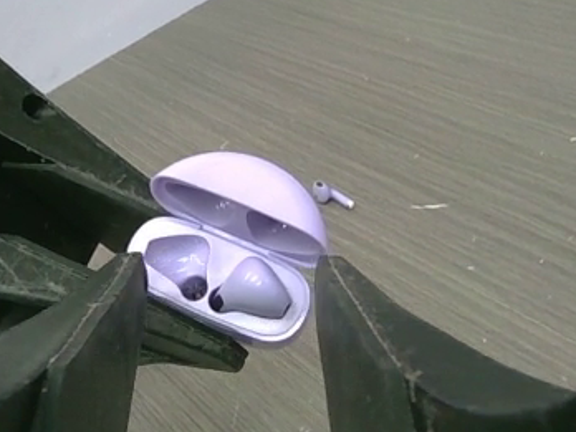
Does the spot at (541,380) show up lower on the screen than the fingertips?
yes
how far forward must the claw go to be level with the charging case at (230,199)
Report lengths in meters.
0.015 m
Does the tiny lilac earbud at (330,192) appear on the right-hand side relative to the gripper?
yes
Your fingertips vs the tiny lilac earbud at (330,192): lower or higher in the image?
lower
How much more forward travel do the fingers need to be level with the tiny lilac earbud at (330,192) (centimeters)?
22.2 cm
